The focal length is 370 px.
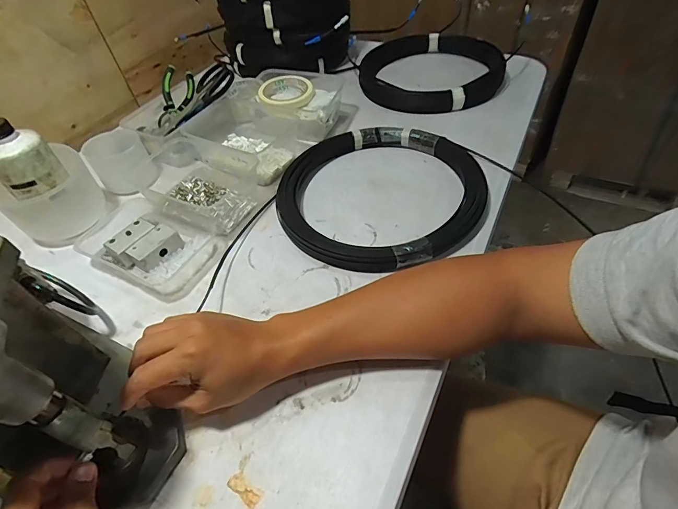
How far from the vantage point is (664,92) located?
1.071 metres

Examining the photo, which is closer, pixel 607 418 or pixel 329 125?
pixel 607 418

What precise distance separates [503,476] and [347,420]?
212 mm

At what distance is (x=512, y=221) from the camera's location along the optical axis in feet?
4.633

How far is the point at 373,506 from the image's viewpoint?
30.3 cm

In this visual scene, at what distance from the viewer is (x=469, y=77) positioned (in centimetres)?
82.7

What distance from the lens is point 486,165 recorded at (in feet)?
1.856

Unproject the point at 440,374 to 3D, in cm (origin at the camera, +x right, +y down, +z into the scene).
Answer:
(10.0, 11.9, 36.8)

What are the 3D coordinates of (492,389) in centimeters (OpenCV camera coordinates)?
(20.5, 18.0, 49.8)

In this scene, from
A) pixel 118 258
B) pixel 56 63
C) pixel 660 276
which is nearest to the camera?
pixel 660 276

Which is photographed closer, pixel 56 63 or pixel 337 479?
pixel 337 479

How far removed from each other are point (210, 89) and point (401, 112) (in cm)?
34.6

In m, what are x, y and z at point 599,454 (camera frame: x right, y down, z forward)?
(0.272, 0.209, 0.389)

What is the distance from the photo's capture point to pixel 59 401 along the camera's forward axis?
0.269 metres

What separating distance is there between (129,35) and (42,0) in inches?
6.58

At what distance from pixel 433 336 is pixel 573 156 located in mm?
1366

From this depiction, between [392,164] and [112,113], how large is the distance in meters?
0.694

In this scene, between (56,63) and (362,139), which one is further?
(56,63)

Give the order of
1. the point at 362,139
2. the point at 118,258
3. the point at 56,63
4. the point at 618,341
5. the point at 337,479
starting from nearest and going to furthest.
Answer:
the point at 618,341
the point at 337,479
the point at 118,258
the point at 362,139
the point at 56,63

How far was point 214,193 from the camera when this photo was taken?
23.19 inches

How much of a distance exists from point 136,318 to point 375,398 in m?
0.308

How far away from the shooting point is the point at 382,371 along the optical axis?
0.379 metres

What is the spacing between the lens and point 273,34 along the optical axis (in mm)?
730
